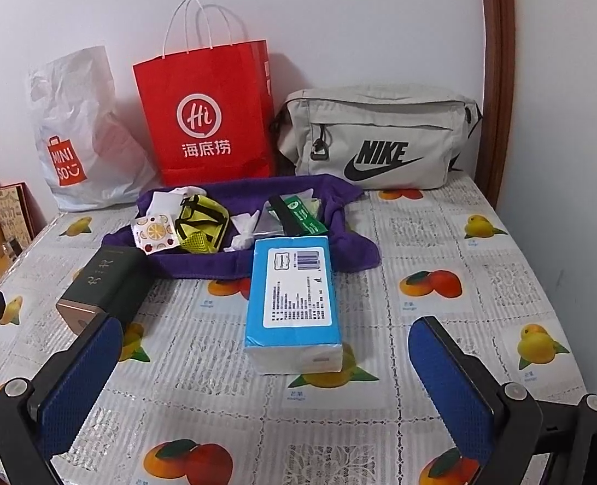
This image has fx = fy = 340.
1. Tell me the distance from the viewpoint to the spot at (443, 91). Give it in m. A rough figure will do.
Maybe 0.55 meters.
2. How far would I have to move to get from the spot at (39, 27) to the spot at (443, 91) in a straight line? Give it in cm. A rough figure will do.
~93 centimeters
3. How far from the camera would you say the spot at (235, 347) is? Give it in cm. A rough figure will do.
36 centimeters.
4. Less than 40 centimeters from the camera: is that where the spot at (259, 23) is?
no
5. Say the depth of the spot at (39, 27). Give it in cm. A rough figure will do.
I'd say 50 centimeters.
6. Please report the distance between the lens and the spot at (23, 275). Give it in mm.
About 451 millimeters from the camera.
